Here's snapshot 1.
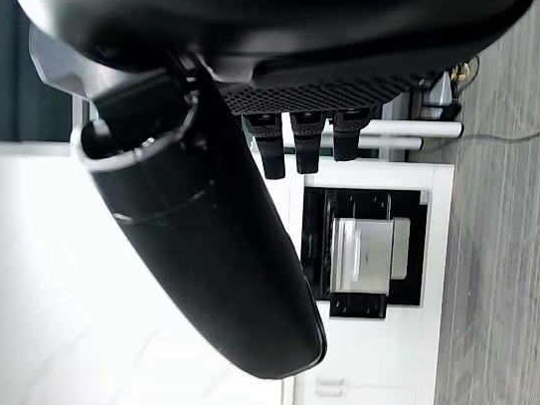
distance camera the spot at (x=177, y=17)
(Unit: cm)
about 4.7 centimeters
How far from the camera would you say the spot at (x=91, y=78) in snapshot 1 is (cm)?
about 5.3 centimeters
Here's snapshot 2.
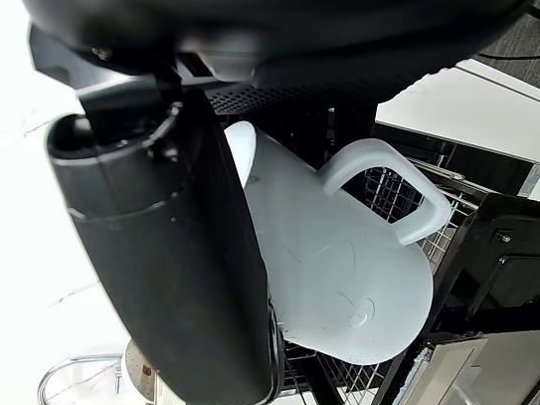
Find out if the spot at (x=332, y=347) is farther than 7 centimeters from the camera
yes
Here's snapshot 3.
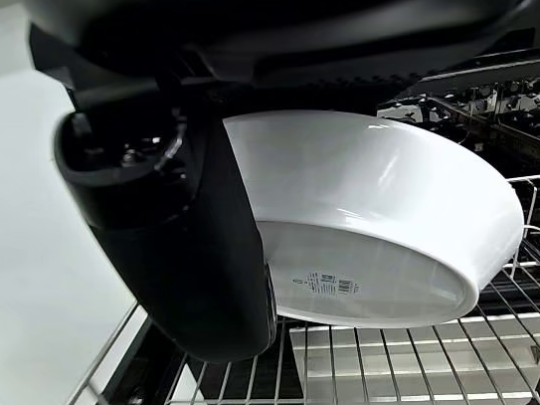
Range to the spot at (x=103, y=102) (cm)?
about 5.4 centimeters
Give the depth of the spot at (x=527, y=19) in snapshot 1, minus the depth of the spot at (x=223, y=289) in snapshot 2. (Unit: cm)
103.7 centimeters
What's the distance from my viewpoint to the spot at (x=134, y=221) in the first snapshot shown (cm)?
about 5.8 centimeters
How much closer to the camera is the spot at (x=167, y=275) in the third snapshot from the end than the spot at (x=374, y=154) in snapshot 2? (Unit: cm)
5.6 centimeters
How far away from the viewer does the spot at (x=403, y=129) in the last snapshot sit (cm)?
about 10.0 centimeters
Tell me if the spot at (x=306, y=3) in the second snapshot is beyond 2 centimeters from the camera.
yes
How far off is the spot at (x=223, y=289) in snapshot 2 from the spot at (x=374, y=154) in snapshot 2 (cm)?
about 8.6 centimeters
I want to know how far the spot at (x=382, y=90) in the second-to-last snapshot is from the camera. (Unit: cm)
about 7.5 centimeters
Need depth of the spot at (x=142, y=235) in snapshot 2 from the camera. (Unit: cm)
about 5.6 centimeters
